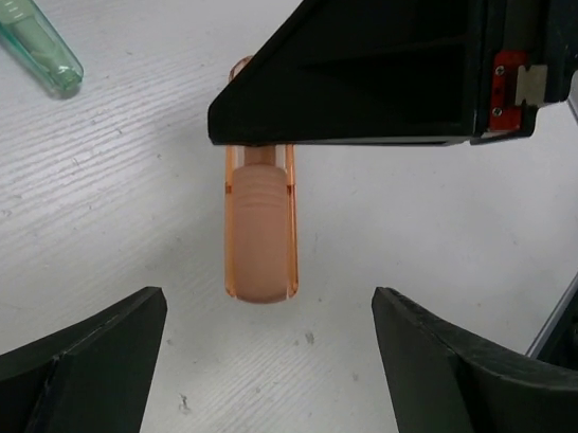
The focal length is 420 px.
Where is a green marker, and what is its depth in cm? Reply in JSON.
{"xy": [11, 11], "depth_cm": 20.3}
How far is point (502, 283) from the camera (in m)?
0.382
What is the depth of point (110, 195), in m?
0.225
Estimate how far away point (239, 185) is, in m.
0.141
